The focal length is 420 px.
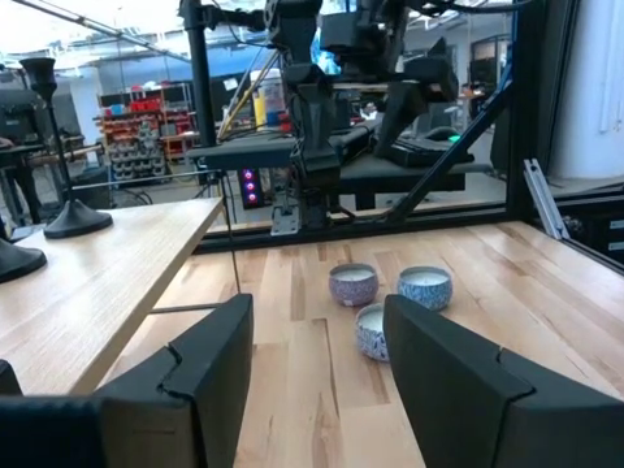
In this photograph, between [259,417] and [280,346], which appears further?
[280,346]

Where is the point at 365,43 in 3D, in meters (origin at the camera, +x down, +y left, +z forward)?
(-0.194, -0.054, 0.434)

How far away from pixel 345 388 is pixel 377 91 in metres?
0.309

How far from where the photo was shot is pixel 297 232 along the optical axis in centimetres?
78.8

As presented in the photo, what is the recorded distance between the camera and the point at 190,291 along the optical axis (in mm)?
638

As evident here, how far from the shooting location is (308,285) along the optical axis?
0.601 metres

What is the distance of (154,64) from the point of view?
3.665 meters

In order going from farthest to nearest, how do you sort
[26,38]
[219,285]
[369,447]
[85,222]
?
[26,38] > [219,285] > [85,222] > [369,447]

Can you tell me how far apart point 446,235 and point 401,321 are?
2.203 ft

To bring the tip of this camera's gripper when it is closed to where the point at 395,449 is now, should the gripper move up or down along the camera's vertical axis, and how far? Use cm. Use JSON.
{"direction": "down", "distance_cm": 14.1}

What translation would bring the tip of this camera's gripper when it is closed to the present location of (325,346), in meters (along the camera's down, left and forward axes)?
(0.102, -0.012, 0.348)

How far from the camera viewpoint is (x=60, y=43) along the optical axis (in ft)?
11.275

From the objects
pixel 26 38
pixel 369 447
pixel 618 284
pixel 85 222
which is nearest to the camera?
pixel 369 447

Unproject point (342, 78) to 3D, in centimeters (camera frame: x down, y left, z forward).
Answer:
(-16.8, -3.2, 45.9)

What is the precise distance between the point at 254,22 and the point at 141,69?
9.418 ft

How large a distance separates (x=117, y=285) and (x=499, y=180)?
2.579 feet

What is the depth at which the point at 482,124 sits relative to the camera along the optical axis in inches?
29.13

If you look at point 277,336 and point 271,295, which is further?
point 271,295

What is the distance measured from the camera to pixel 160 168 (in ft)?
12.253

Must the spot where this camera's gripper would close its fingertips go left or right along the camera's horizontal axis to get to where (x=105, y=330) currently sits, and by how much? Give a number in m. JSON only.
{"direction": "left", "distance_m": 0.115}

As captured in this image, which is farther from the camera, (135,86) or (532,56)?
(135,86)

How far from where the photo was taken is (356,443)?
0.325m

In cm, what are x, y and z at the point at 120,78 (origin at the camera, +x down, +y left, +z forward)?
(-138.5, 171.1, 363.1)

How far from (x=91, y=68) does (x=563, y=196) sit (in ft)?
12.828

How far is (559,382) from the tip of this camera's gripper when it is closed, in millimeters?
57

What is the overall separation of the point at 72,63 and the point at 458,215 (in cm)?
387.8

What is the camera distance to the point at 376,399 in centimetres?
37.1
